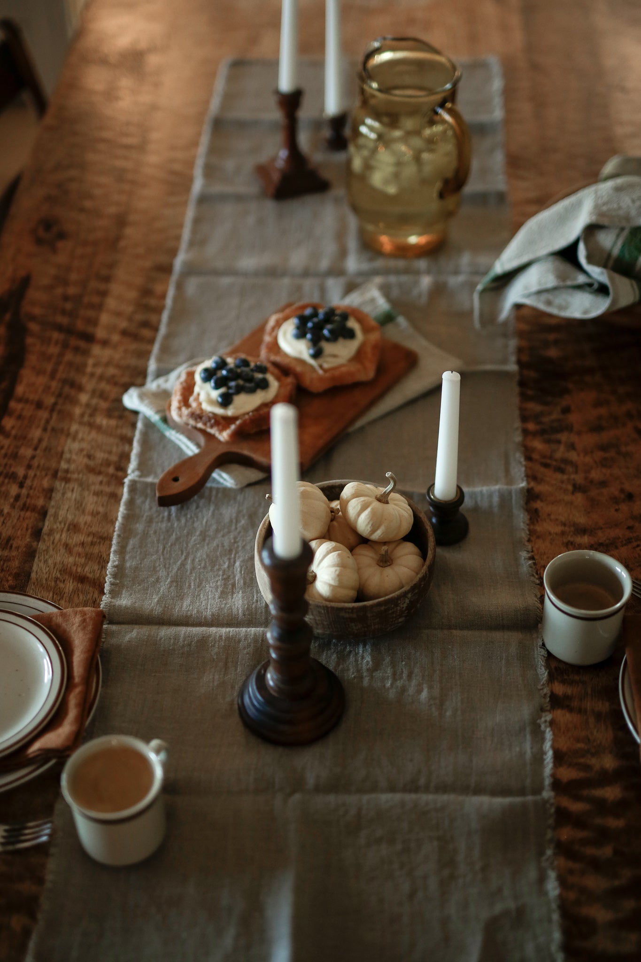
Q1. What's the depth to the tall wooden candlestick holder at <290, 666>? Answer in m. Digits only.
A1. 1.26

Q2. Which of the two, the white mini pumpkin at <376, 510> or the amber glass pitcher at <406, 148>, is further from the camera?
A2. amber glass pitcher

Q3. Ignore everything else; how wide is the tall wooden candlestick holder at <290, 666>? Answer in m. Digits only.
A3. 0.08

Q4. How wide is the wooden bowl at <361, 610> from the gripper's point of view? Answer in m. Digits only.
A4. 0.16

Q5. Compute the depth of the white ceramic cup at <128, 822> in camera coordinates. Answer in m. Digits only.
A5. 1.16

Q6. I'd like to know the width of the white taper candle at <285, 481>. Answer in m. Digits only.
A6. 0.02

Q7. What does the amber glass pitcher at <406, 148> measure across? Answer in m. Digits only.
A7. 0.16

